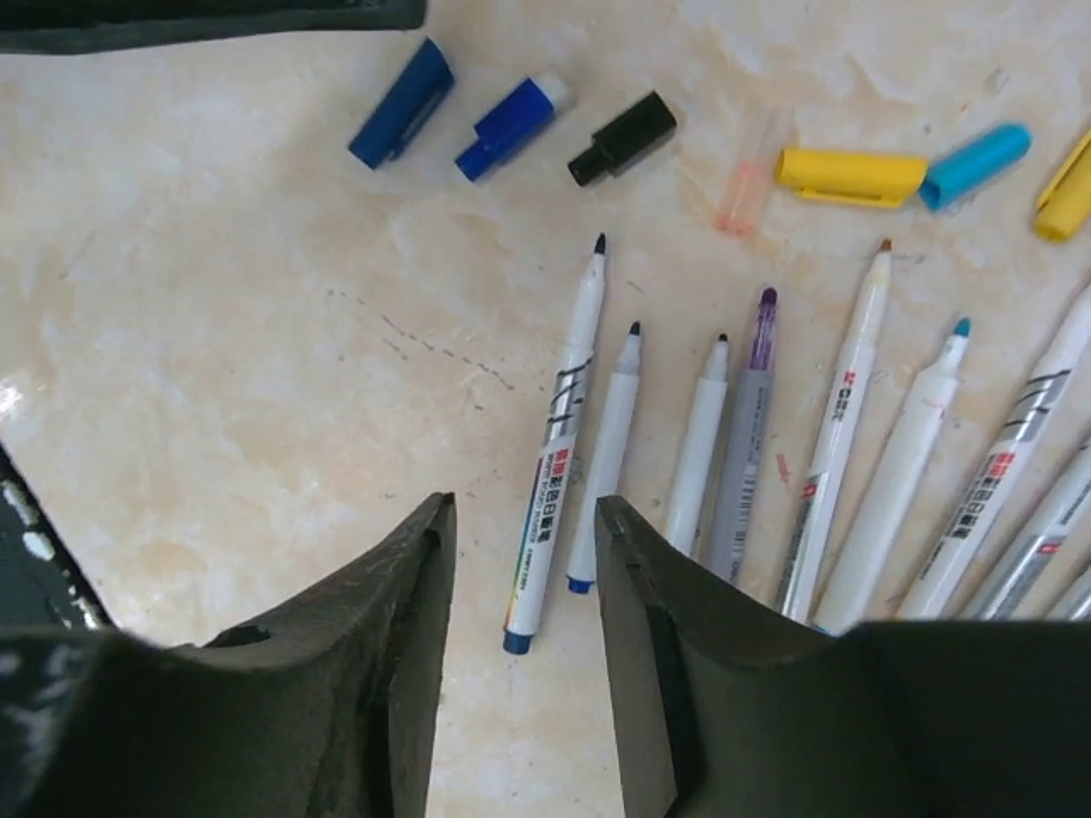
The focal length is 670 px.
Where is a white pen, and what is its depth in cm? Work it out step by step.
Position in the image: (573, 374)
Opposite edges: (515, 654), (602, 235)
Span in pixels = √((602 − 515)² + (654 − 235)²) = 428 px
Actual span ≈ 13.7 cm
Distance from the camera = focal length × actual span ÷ span in pixels = 670 × 13.7 ÷ 428 = 21.4 cm
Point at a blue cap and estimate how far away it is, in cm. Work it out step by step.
Position in the image: (427, 80)
Opposite edges: (365, 164), (442, 58)
Span in pixels = √((442 − 365)² + (164 − 58)²) = 131 px
Actual span ≈ 4.0 cm
Distance from the camera = focal length × actual span ÷ span in pixels = 670 × 4.0 ÷ 131 = 20.5 cm
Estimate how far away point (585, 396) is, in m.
0.216
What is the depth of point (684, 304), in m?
0.212
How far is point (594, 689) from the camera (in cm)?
22.1
